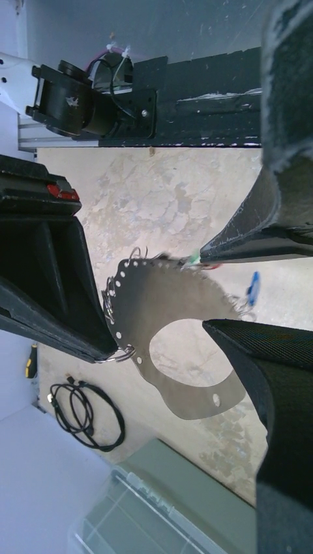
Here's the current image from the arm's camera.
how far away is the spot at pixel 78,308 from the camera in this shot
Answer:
6 in.
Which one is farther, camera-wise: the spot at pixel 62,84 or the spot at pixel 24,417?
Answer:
The spot at pixel 24,417.
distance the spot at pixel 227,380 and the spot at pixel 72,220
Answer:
15 in.
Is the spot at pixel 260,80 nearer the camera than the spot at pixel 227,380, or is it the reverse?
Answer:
The spot at pixel 260,80.
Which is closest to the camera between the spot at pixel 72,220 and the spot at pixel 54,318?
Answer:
The spot at pixel 54,318.
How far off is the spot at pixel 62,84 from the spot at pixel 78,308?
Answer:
14 in.
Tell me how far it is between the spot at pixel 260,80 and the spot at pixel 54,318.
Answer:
15 in.
